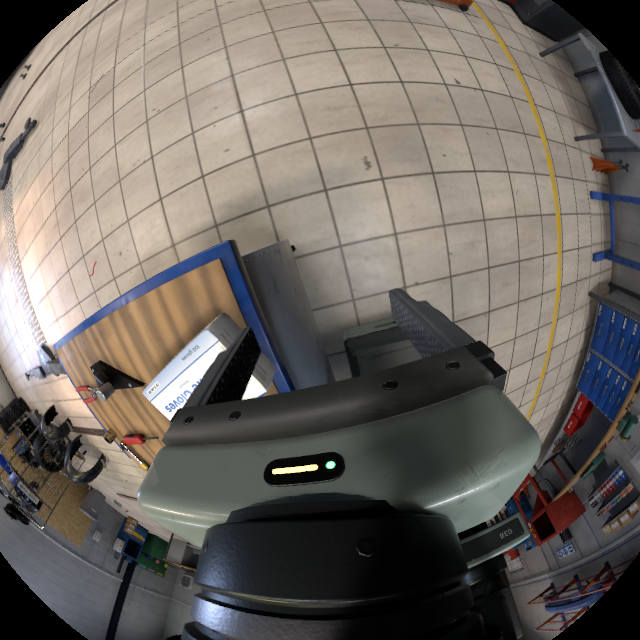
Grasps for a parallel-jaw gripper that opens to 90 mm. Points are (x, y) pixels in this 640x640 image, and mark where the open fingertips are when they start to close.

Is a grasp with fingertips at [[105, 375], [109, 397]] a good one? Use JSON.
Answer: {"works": true}

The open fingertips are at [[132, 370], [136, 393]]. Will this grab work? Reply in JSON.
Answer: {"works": false, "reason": "off_balance"}

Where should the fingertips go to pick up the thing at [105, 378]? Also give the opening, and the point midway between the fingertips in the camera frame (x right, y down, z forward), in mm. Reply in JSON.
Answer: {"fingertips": [[94, 380], [119, 399]], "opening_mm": 80, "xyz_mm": [-454, 149, 347]}

